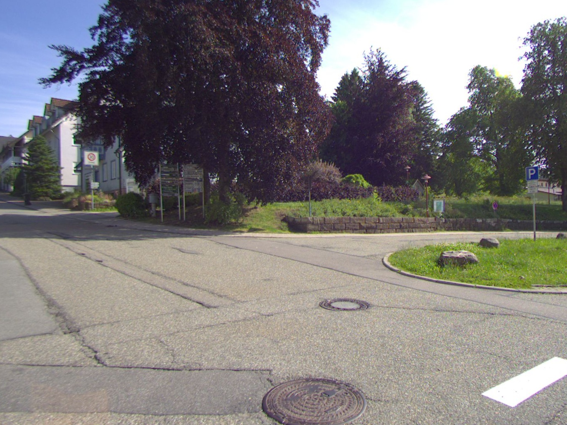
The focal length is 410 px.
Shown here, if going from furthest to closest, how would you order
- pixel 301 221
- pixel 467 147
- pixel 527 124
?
pixel 467 147
pixel 527 124
pixel 301 221

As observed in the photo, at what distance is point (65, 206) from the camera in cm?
3103

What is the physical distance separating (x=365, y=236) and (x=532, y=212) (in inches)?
1120

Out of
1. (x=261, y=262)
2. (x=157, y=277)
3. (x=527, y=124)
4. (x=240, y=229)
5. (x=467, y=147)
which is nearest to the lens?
(x=157, y=277)

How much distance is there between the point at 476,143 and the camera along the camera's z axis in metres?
67.6

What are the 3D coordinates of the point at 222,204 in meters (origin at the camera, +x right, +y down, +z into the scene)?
(-2.86, -0.38, 19.57)

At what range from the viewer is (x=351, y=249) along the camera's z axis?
13.0 meters

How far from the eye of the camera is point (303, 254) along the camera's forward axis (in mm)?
11551

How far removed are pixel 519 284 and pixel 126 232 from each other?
538 inches

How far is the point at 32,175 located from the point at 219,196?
3032 cm

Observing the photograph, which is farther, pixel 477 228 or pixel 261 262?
pixel 477 228

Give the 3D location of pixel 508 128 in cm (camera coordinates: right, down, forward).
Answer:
(2380, -856, 4196)

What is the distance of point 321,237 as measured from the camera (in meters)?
17.5

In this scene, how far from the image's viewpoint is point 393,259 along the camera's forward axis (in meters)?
10.6

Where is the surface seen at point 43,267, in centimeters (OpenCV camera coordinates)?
(-501, 112, 894)

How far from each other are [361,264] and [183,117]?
1064cm

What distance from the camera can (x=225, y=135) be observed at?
17.7 m

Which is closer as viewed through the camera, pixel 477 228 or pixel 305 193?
pixel 477 228

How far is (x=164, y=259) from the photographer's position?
10419mm

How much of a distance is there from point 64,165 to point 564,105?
50078mm

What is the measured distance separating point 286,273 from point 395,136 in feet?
185

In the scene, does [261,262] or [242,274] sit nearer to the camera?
[242,274]

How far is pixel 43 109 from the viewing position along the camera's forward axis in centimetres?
4916
